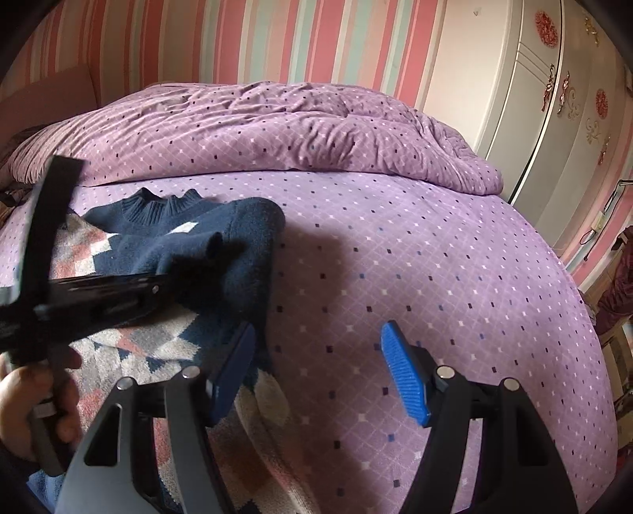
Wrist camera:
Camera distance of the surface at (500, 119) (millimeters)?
676 millimeters.

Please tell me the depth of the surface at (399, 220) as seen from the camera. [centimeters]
41.6 centimeters.

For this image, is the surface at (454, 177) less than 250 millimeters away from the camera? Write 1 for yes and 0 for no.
0

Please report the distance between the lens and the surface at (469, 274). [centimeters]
33.5 centimeters.

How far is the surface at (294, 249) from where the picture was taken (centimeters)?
33.5 centimeters.

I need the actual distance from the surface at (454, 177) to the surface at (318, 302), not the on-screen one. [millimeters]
524 millimeters.

